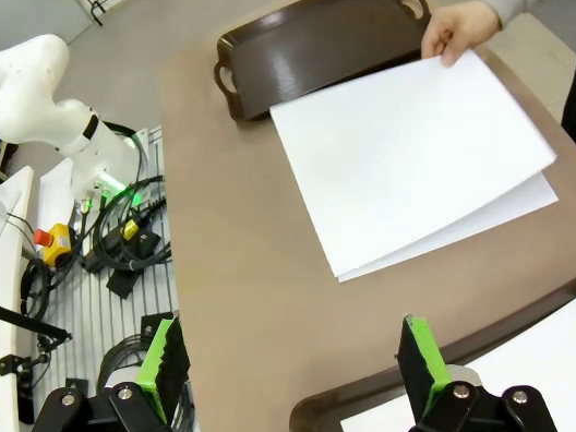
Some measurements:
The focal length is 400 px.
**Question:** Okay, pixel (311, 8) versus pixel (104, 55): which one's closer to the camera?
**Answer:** Pixel (311, 8), by the look of it.

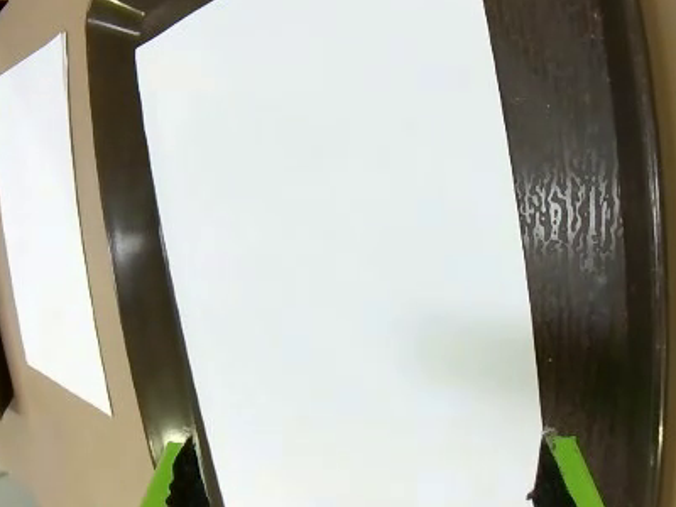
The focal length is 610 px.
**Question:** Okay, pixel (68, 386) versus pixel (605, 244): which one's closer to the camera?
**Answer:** Pixel (605, 244), by the look of it.

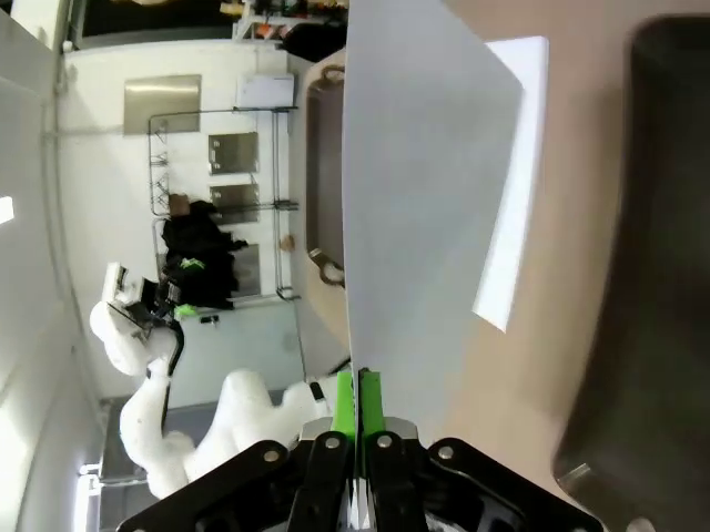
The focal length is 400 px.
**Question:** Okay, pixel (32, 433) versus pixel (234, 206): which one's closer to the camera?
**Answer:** Pixel (32, 433), by the look of it.

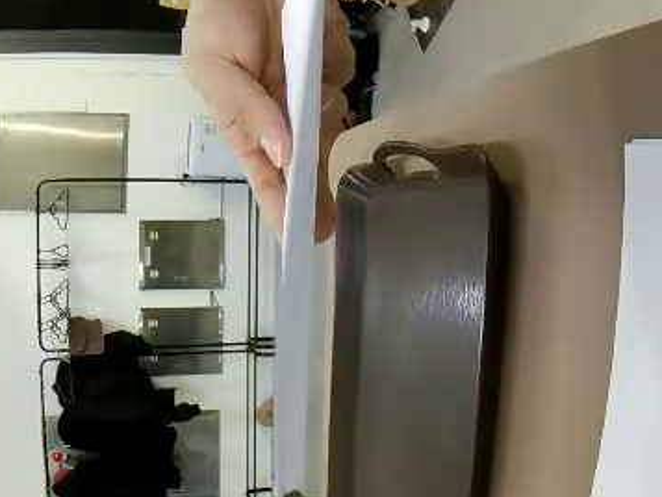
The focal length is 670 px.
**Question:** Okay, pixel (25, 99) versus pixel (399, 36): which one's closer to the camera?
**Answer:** Pixel (399, 36), by the look of it.

